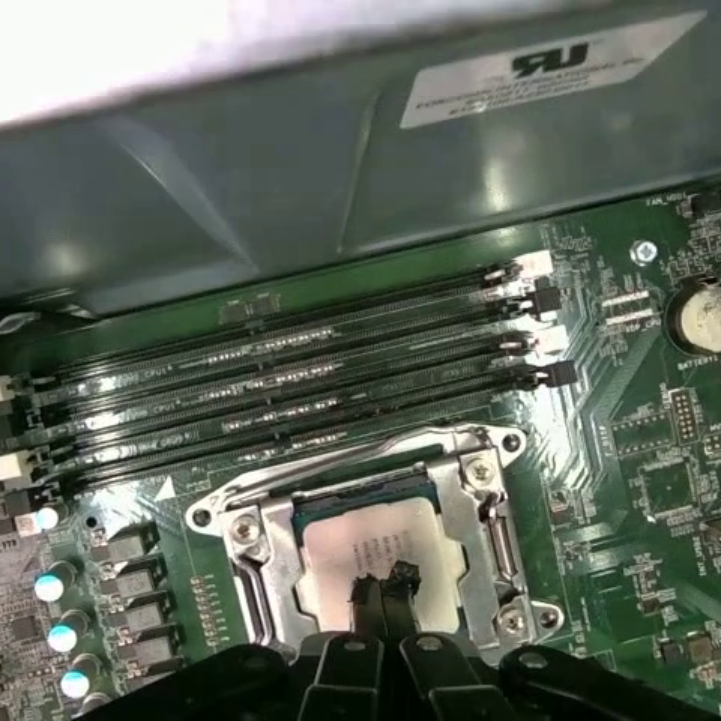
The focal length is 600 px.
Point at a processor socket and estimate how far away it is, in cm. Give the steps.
Pixel: (422, 499)
Edges: (239, 593), (515, 533)
Size in pixels = √((515 - 239)² + (593 - 533)²) = 282 px
Physical size ≈ 8.3 cm
Depth = focal length · physical size / size in pixels = 600 · 8.3 / 282 = 17.7 cm
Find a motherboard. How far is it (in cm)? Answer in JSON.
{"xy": [54, 536], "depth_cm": 17.5}
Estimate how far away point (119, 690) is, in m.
0.18
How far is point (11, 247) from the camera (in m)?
0.09
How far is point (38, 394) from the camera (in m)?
0.17
